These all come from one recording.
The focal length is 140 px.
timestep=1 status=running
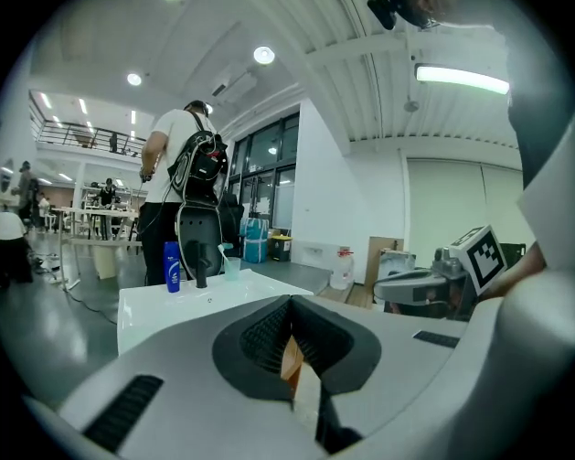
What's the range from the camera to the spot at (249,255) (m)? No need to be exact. 2.7
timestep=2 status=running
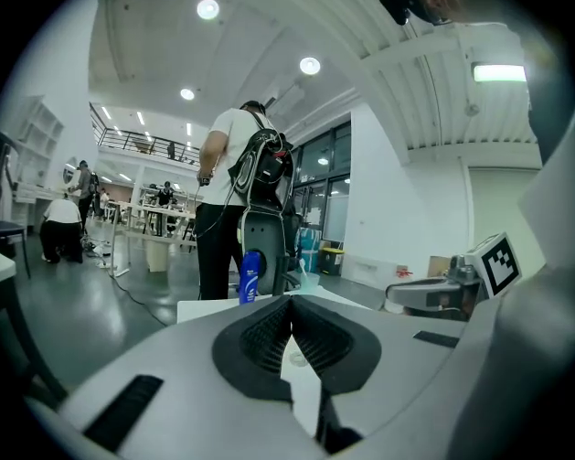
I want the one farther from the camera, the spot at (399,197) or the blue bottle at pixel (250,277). spot at (399,197)
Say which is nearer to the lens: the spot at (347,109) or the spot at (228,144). spot at (228,144)
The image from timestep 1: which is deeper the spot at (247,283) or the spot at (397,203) spot at (397,203)
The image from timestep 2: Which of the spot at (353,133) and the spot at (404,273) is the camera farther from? spot at (353,133)
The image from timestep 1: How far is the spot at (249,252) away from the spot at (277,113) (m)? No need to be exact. 4.5
